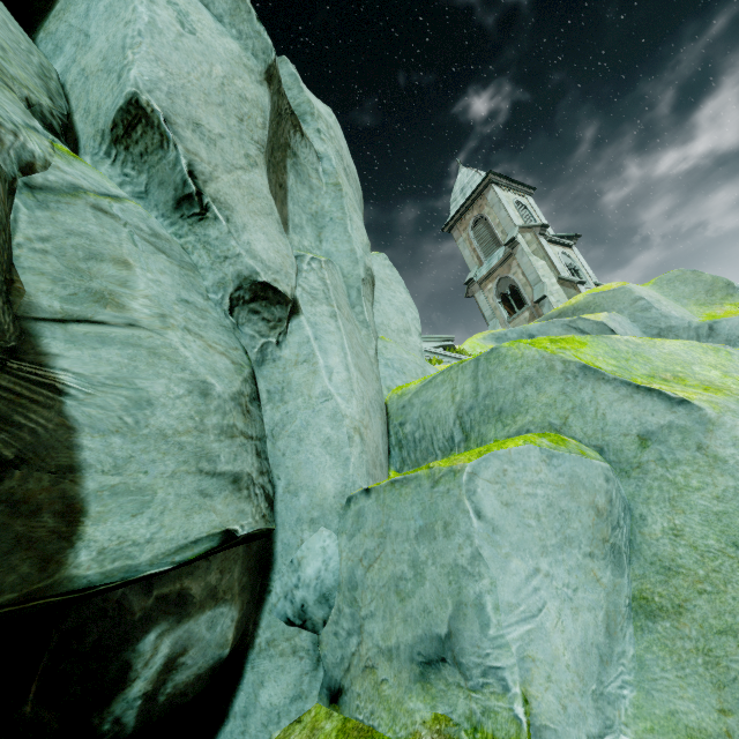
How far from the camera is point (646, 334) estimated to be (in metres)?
14.5

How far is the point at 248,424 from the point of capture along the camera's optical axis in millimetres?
1992

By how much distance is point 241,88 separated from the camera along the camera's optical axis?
8.75ft

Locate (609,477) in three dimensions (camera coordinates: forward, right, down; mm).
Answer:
(1821, 1181, 532)

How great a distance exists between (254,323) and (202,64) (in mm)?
1764

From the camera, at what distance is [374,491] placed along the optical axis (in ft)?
6.81

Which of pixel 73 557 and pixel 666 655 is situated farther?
pixel 666 655

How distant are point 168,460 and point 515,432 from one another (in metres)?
2.02

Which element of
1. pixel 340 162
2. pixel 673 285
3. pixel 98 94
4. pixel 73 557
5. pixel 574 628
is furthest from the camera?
pixel 673 285

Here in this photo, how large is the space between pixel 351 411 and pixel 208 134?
6.49ft

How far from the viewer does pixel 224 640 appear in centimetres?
188

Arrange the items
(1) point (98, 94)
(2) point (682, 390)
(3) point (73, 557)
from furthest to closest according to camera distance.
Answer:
(1) point (98, 94)
(2) point (682, 390)
(3) point (73, 557)

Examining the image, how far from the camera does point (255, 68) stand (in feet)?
9.26

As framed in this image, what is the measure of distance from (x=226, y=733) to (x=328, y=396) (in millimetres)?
1933

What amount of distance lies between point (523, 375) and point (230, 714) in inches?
106

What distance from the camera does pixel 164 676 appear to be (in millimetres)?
1665

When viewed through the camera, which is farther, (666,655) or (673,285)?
(673,285)

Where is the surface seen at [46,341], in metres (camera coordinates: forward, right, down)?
(1.37, -1.20, -0.11)

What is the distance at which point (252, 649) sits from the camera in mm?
2086

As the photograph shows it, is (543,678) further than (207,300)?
No

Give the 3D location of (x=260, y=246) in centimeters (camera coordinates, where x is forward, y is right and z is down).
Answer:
(236, -70, -79)

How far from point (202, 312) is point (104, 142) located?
1.20 meters

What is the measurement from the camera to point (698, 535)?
1698 millimetres
